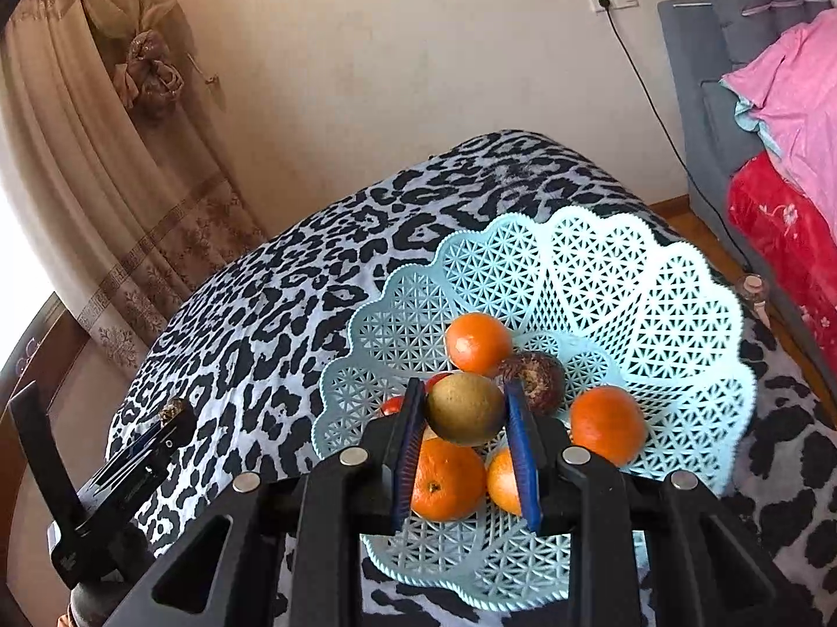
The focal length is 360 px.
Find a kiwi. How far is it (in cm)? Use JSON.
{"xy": [465, 407], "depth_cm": 10.8}
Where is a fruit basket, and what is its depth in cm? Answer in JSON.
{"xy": [640, 291], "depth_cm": 18.8}
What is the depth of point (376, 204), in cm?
47.5
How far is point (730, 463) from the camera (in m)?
0.086
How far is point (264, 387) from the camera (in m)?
0.294
